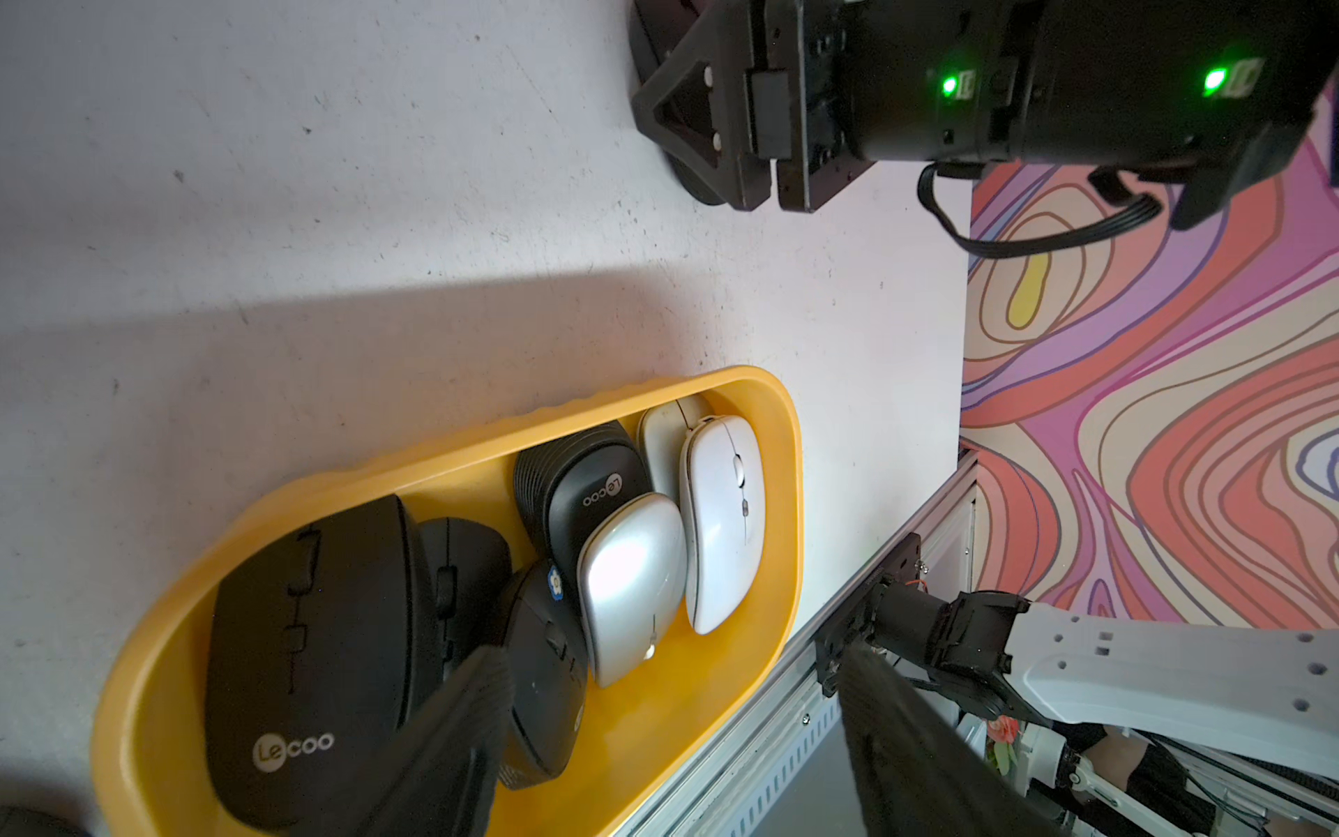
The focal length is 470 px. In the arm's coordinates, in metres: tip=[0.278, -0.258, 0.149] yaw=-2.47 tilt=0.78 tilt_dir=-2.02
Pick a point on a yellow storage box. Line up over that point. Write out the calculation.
Yellow storage box: pixel (662, 710)
Spot straight below the gripper: (459, 504)
Error right in the image ≈ 0.076 m
Error up in the image ≈ -0.108 m
Image right, in the arm's axes = (cos(yaw), sin(yaw)) = (cos(-2.47), sin(-2.47)) = (-0.783, -0.622)
Image up, in the arm's axes = (-sin(yaw), cos(yaw)) = (0.622, -0.783)
Move = error right × image right + error up × image up = 0.076 × (-0.783, -0.622) + (-0.108) × (0.622, -0.783) = (-0.127, 0.037) m
Goal = tip + move = (0.278, -0.258) + (-0.127, 0.037) = (0.151, -0.221) m
Distance to move = √((-0.127)² + 0.037²) = 0.132 m
Lined up to begin with (within 0.02 m)? 0.132 ≥ 0.02, so no
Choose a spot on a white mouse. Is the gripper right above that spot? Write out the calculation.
White mouse: pixel (667, 423)
Spot straight below the gripper: (459, 504)
Error right in the image ≈ 0.099 m
Error up in the image ≈ 0.021 m
Image right, in the arm's axes = (cos(yaw), sin(yaw)) = (cos(-2.47), sin(-2.47)) = (-0.783, -0.622)
Image up, in the arm's axes = (-sin(yaw), cos(yaw)) = (0.622, -0.783)
Move = error right × image right + error up × image up = 0.099 × (-0.783, -0.622) + 0.021 × (0.622, -0.783) = (-0.064, -0.078) m
Goal = tip + move = (0.278, -0.258) + (-0.064, -0.078) = (0.214, -0.336) m
Distance to move = √((-0.064)² + (-0.078)²) = 0.101 m
Lined up (within 0.02 m)? 0.101 ≥ 0.02, so no
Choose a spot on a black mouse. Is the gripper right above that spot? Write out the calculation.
Black mouse: pixel (537, 620)
Spot straight below the gripper: (459, 504)
Error right in the image ≈ 0.011 m
Error up in the image ≈ -0.034 m
Image right, in the arm's axes = (cos(yaw), sin(yaw)) = (cos(-2.47), sin(-2.47)) = (-0.783, -0.622)
Image up, in the arm's axes = (-sin(yaw), cos(yaw)) = (0.622, -0.783)
Move = error right × image right + error up × image up = 0.011 × (-0.783, -0.622) + (-0.034) × (0.622, -0.783) = (-0.030, 0.020) m
Goal = tip + move = (0.278, -0.258) + (-0.030, 0.020) = (0.248, -0.238) m
Distance to move = √((-0.030)² + 0.020²) = 0.036 m
Lined up (within 0.02 m)? 0.036 ≥ 0.02, so no
